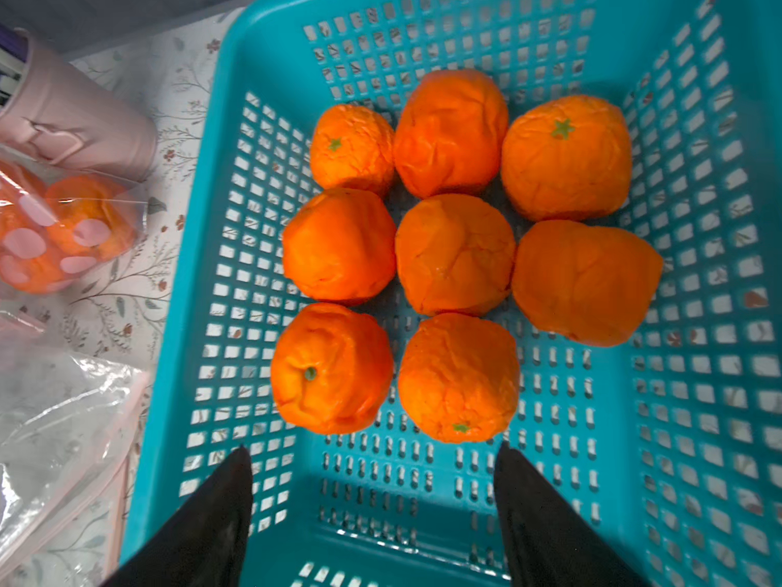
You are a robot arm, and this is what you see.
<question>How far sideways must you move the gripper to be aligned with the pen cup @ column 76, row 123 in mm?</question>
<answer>left 274</answer>
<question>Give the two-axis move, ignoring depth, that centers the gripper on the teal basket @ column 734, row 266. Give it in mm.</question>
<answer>right 132, then up 32</answer>
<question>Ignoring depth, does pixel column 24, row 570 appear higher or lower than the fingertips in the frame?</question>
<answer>lower</answer>
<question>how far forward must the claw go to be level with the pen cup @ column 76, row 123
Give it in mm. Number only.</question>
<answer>268</answer>
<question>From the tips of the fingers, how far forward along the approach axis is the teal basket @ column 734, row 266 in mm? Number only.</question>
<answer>55</answer>
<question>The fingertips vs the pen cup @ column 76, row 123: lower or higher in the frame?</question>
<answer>lower</answer>
